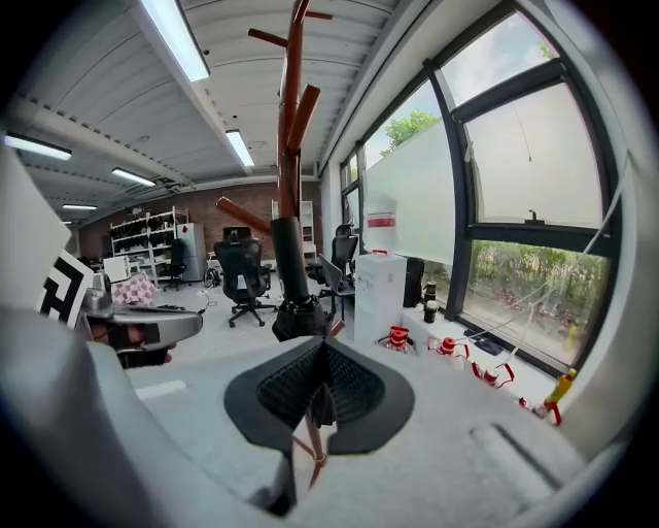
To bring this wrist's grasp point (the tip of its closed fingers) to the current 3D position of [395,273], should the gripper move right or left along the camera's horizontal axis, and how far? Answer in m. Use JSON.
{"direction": "right", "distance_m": 0.495}

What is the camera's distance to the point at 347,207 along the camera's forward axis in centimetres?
304.1

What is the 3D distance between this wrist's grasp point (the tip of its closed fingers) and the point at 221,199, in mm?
179

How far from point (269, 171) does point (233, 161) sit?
39.41 inches

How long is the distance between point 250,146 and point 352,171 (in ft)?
6.666

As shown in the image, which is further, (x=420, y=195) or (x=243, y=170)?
(x=243, y=170)

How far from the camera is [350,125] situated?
5.703 ft

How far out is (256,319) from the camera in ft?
5.861

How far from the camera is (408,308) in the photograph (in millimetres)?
1202

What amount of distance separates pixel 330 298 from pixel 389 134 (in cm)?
239.2

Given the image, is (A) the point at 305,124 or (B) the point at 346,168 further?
(B) the point at 346,168

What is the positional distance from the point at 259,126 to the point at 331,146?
50.09 inches

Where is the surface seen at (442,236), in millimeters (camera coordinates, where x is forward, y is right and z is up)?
(1077, 931, 188)

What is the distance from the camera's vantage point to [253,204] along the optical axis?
12.189 ft

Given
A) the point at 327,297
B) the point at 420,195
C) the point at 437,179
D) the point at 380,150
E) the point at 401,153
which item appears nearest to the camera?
the point at 437,179

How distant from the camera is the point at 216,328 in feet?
4.987

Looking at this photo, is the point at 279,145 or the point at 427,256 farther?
the point at 427,256

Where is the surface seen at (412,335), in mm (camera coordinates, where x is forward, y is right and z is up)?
(1022, 649, -572)

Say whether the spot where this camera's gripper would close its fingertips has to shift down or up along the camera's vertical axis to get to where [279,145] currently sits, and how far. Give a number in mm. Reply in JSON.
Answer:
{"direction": "up", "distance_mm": 208}

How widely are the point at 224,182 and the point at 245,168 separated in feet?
2.286

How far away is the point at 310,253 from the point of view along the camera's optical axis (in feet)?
12.699

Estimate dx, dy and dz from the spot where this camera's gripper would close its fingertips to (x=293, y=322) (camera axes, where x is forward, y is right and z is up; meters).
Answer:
(0.051, -0.028, -0.013)

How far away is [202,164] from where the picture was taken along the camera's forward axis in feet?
8.322

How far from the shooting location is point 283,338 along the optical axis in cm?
16.4

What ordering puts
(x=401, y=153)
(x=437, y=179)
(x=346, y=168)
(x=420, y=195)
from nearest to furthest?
(x=437, y=179) → (x=420, y=195) → (x=401, y=153) → (x=346, y=168)

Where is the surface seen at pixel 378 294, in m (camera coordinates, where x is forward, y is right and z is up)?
(1.018, 0.354, -0.234)

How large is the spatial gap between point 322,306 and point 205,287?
2.684 meters
